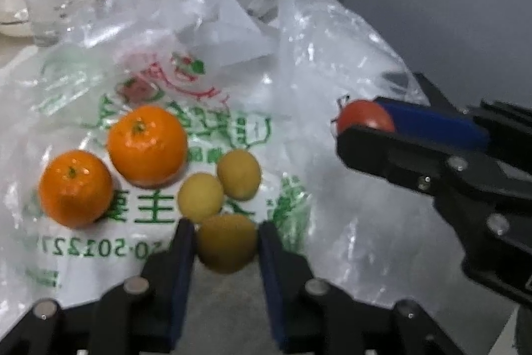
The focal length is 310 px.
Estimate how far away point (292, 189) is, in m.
0.171
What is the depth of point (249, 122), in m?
0.208
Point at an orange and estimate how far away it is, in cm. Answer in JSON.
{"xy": [76, 186], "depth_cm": 13.2}
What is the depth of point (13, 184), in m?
0.131
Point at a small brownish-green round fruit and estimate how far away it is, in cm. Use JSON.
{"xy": [239, 172], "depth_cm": 15.7}
